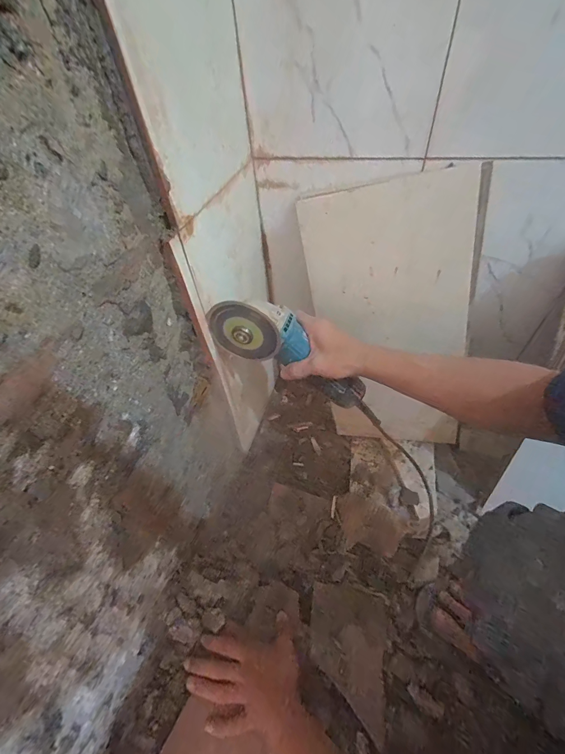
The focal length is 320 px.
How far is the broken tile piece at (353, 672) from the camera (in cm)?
50.0
